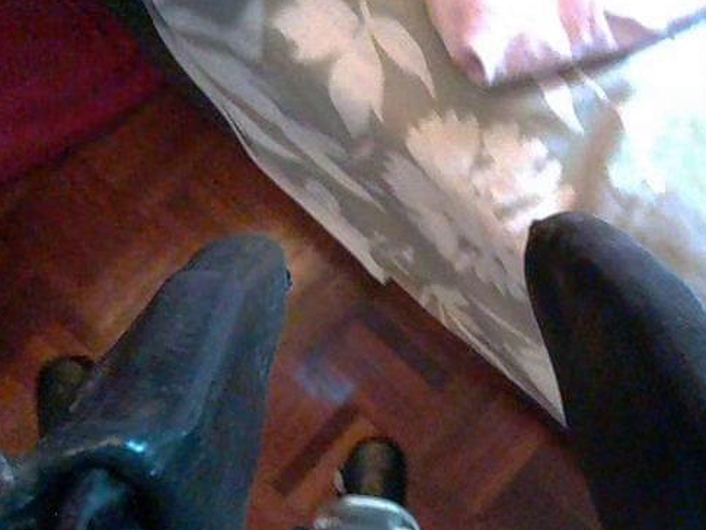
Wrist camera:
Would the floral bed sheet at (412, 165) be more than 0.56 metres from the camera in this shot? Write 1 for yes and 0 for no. 0
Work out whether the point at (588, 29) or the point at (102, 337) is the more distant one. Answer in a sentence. Out of the point at (588, 29) and the point at (102, 337), the one further from the camera is the point at (102, 337).
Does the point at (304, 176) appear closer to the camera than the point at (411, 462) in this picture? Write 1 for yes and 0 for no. 1
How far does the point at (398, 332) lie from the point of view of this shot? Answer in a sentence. The distance from the camera to the point at (398, 332) comes out to 0.658 metres.
